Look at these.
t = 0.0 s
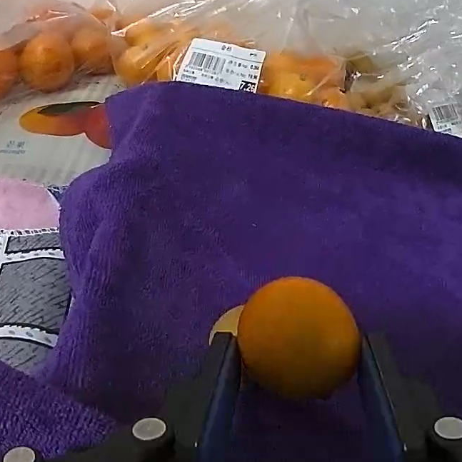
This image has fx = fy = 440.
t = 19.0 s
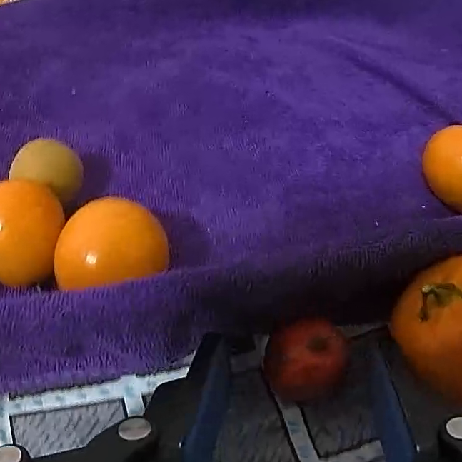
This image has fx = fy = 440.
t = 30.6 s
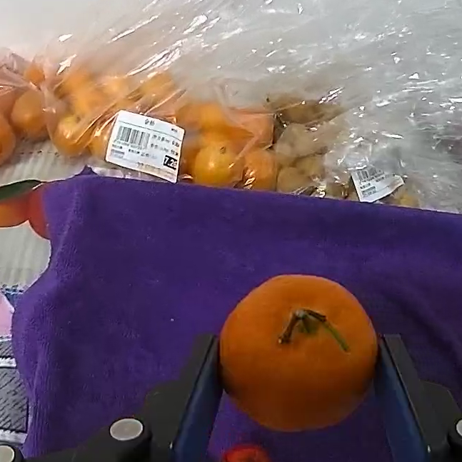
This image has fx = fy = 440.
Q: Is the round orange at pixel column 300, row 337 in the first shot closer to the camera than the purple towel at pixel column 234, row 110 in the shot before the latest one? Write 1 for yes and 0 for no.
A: 1
